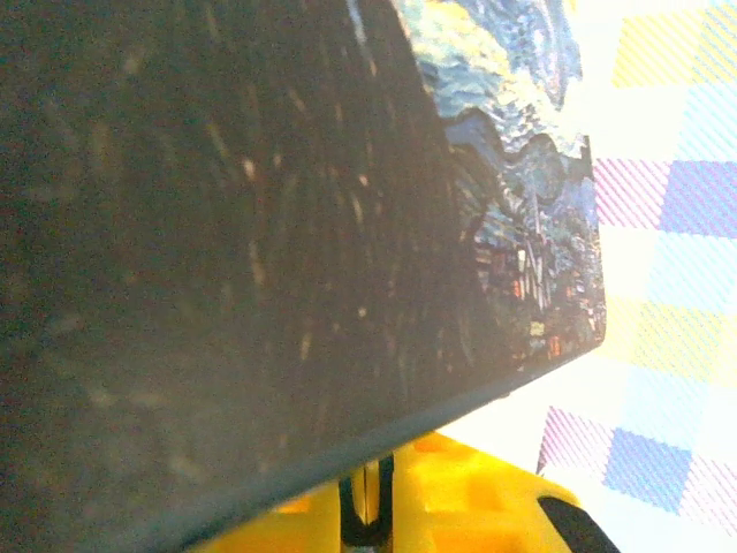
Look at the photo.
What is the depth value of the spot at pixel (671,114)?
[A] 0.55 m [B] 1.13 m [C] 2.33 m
A
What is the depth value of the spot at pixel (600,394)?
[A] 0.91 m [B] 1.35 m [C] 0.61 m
C
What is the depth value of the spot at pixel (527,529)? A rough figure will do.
0.06 m
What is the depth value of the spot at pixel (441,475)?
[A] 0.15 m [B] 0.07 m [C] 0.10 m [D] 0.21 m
B
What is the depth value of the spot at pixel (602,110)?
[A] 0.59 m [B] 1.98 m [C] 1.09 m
A
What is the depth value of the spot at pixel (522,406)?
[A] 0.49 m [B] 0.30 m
A
